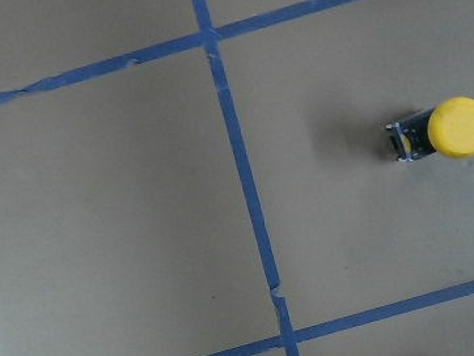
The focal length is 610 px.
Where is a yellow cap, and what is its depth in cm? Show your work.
Location: (458, 122)
Opposite edges: (458, 97), (458, 157)
Apparent size = 157 - 97 = 60 px
Real size ≈ 3.8 cm
Depth = focal length * real size / apparent size = 610 * 3.8 / 60 = 38.6 cm
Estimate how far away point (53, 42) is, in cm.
45.3
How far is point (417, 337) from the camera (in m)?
0.480
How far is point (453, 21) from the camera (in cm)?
45.0
